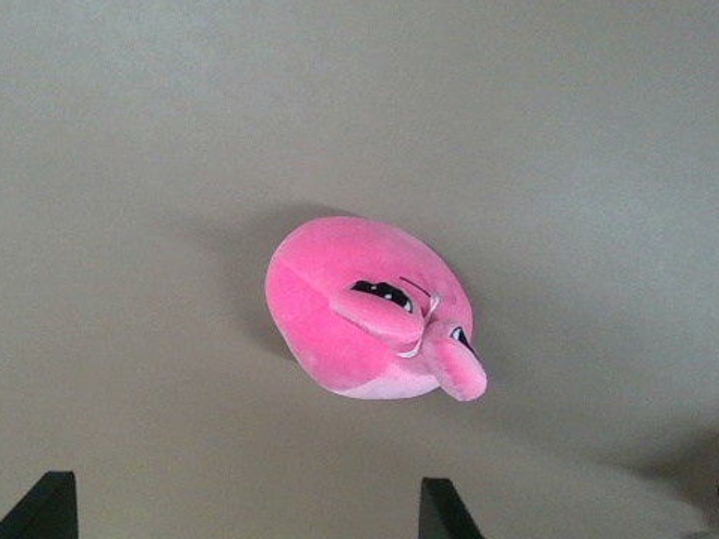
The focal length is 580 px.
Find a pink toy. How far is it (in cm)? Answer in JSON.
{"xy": [368, 308], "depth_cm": 39.2}
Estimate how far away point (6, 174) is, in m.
0.561
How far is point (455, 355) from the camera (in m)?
0.402
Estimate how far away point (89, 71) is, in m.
0.535
